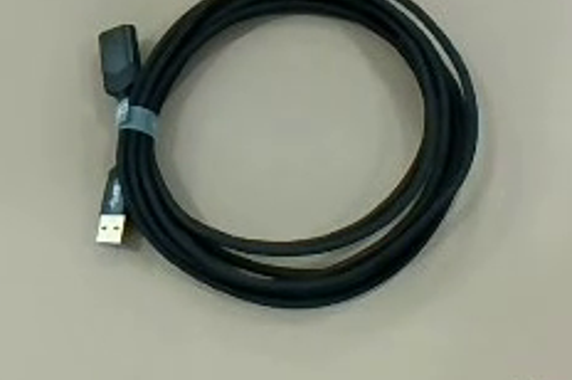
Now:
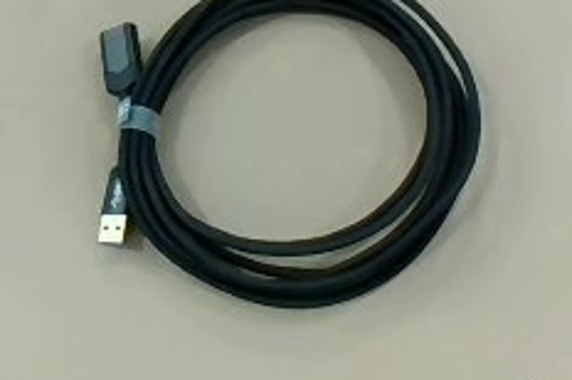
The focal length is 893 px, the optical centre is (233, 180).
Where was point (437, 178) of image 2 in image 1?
[434, 179]
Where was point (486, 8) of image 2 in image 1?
[484, 10]
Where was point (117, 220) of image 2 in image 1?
[115, 221]
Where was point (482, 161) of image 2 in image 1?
[479, 162]
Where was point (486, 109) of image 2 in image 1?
[484, 111]
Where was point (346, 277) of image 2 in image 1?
[344, 277]
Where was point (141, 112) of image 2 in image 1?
[140, 112]
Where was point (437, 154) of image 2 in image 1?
[434, 155]
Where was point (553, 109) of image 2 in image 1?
[550, 110]
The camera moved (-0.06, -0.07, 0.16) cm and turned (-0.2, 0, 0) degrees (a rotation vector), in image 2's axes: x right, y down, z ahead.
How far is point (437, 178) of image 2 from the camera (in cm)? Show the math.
In image 1: (434, 179)
Lens distortion: small
Without the rotation = (434, 179) rotated by (0.2, 0, 0) degrees = (434, 176)
Disparity in x = 434 - 437 = -3 px, too small to triangulate
Depth by eye ≈ 36.2 cm
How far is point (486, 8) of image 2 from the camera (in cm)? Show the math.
In image 1: (484, 10)
Lens distortion: too large to triangulate
Depth by eye ≈ 39.5 cm
